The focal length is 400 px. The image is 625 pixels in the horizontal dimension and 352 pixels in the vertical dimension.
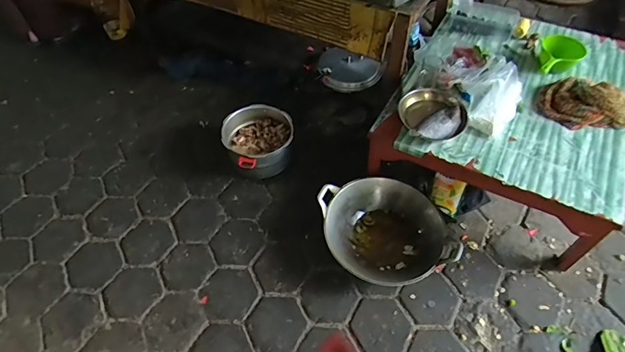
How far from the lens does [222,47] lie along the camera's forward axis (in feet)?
6.820

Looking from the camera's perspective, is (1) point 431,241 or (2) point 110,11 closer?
(1) point 431,241

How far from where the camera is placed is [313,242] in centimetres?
153.1

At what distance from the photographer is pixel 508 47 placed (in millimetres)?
1677

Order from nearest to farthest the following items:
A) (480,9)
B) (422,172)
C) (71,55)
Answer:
(422,172)
(480,9)
(71,55)

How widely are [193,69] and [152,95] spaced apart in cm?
29.5

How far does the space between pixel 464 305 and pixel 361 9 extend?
1.075 meters

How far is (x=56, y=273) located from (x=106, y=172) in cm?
46.0

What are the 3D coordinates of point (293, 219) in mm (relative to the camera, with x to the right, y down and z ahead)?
(-74, 167, 1572)

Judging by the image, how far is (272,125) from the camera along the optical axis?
1749mm

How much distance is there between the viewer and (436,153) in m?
1.340

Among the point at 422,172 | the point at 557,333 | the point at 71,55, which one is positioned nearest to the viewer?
the point at 557,333

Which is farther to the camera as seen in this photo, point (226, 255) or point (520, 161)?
point (226, 255)

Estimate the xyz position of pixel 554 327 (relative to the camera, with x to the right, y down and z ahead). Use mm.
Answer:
(785, 493, 1315)

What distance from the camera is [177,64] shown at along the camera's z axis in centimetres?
216.2

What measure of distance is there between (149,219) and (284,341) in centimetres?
71.9

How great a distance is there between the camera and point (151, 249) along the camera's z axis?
1.523 metres

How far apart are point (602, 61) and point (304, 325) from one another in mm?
1450

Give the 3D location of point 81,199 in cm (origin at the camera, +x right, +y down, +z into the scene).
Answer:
(-94.8, 9.4, 166.0)

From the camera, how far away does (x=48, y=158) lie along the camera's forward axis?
1815 millimetres

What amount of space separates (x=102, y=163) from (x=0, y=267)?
53.3cm

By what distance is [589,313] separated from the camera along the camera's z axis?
52.43 inches

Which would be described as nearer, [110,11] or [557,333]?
[557,333]
